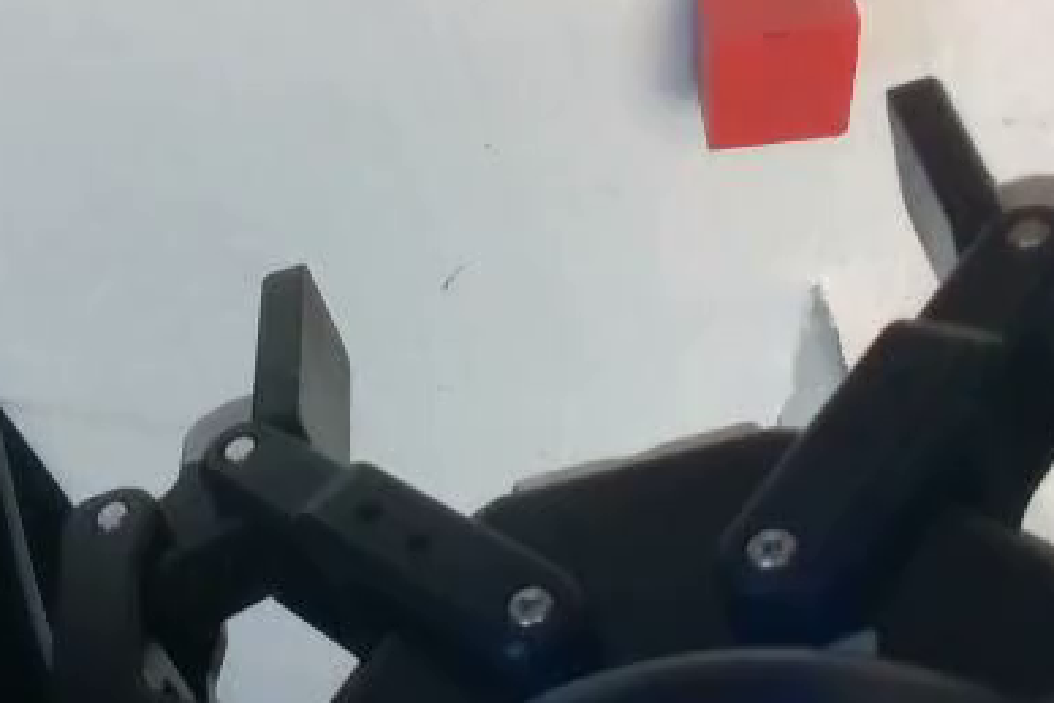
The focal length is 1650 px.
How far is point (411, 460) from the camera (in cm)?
79.7
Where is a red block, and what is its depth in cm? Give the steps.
Pixel: (778, 17)
Endpoints: (698, 52), (857, 34)
Apparent size = sqrt((857 - 698)^2 + (52 - 34)^2) = 160 px
Physical size ≈ 5.1 cm
Depth = focal length * physical size / apparent size = 1650 * 5.1 / 160 = 52.6 cm
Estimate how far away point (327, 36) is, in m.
0.61
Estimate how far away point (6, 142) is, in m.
0.66
